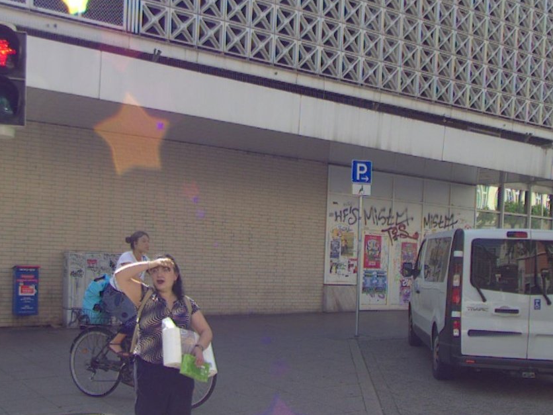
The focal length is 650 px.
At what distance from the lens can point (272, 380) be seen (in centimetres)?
764

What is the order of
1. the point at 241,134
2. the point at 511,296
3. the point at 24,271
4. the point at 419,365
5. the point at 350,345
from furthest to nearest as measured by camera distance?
the point at 241,134, the point at 24,271, the point at 350,345, the point at 419,365, the point at 511,296

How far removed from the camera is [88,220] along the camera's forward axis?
43.1 feet

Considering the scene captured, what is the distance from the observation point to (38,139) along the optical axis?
12667mm

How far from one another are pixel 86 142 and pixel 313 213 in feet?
19.5

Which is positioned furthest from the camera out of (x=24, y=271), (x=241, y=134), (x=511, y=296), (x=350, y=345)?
(x=241, y=134)

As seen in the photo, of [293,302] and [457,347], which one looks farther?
[293,302]

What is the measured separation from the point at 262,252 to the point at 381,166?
4403 millimetres

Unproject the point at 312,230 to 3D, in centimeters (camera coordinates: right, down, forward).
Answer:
(89, 55, 1643)

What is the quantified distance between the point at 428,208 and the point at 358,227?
8.61 feet

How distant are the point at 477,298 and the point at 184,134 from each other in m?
8.28

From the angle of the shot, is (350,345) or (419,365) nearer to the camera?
(419,365)

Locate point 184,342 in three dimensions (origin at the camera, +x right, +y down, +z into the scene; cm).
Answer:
(-58, 82, 404)

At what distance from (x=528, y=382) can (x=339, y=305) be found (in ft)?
27.8

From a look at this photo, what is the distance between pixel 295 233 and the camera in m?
16.1

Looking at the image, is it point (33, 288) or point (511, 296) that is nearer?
point (511, 296)

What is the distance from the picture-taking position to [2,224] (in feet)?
40.1

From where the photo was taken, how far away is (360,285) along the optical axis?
56.8 feet

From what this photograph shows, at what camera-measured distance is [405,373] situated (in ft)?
28.2

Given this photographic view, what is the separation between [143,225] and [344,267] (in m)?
5.67

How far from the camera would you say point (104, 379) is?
265 inches

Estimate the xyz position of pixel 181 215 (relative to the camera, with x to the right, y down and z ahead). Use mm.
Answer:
(-2114, 165, 14391)

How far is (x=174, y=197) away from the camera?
1427 cm
